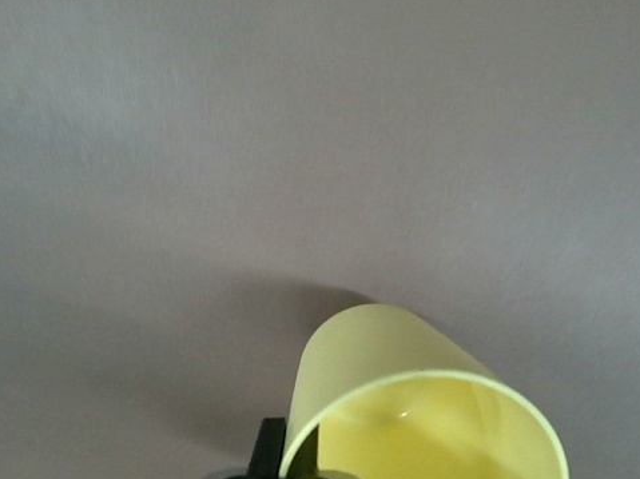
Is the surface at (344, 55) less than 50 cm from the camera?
yes
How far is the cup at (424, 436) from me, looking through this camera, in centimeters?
19.9 cm
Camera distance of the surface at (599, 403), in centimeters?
22.5 cm
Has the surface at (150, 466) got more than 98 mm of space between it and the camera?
yes
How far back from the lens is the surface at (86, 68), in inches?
8.3 in
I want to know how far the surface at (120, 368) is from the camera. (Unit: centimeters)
21.7 cm
